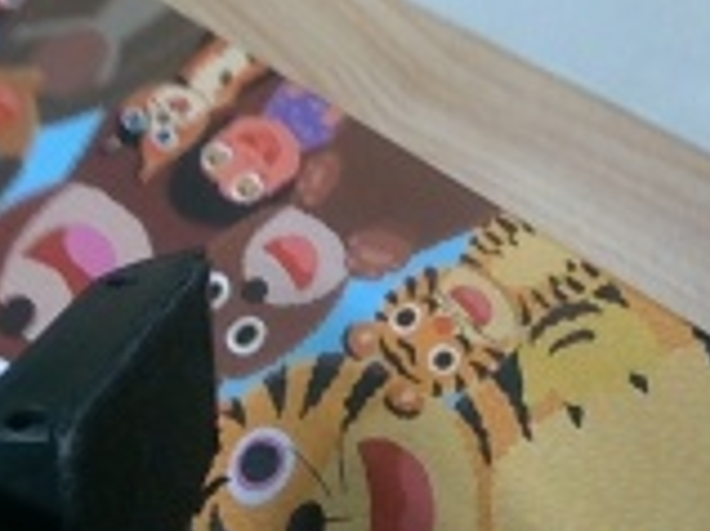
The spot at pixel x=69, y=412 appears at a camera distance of 6.9 centimetres.
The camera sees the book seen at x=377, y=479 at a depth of 11.9 centimetres.
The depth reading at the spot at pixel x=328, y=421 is 12.5 centimetres.
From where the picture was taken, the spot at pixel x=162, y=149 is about 16.3 centimetres away.
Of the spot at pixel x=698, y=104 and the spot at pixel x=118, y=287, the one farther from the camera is the spot at pixel x=698, y=104.
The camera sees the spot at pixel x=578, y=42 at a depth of 16.0 centimetres.
